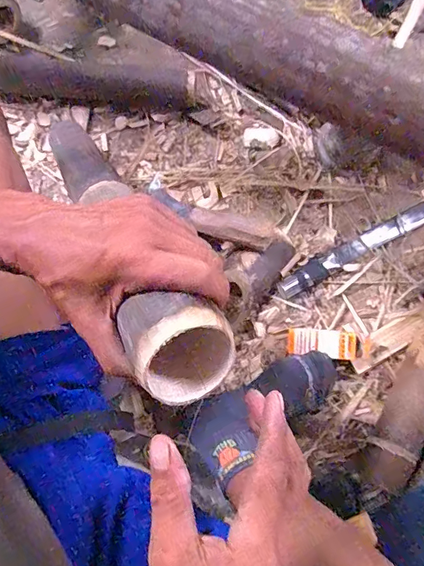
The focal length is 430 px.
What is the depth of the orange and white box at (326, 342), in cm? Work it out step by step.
Opposite edges: (287, 340), (358, 347)
True size ~ 10.6 cm
Size in pixels = sqrt((358 - 287)**2 + (347 - 340)**2) = 71 px
Distance = focal length * true size / size in pixels = 430 * 10.6 / 71 = 64.2 cm
